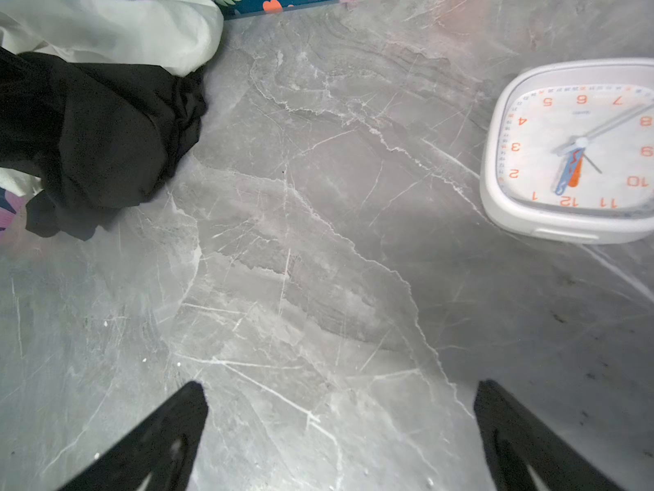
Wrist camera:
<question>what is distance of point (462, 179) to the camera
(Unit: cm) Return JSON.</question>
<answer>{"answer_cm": 19.6}</answer>
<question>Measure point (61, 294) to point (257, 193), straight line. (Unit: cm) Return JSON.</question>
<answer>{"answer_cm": 26.1}</answer>
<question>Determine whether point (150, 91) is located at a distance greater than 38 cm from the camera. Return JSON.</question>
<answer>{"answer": false}</answer>
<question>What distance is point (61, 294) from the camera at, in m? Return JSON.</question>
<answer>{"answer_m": 0.325}</answer>
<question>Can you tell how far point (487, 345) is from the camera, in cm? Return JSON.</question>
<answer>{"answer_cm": 16.1}</answer>
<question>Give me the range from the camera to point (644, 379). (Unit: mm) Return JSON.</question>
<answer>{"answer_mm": 132}</answer>
